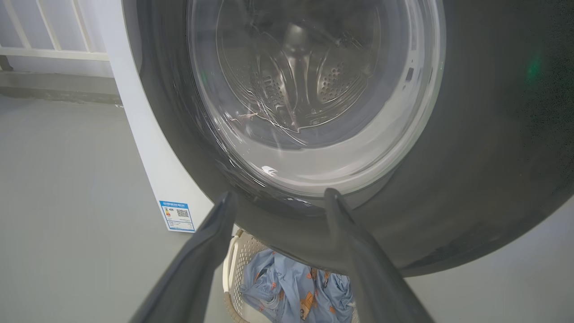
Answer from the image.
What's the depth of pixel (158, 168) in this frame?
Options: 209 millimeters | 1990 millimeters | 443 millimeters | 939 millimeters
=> 443 millimeters
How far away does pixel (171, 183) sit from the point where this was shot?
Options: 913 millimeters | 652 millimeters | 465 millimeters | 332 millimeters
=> 465 millimeters
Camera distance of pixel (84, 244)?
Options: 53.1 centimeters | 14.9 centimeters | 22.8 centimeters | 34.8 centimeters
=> 53.1 centimeters
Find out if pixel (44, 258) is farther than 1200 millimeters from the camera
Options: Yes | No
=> No
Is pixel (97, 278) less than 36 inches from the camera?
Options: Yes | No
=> Yes
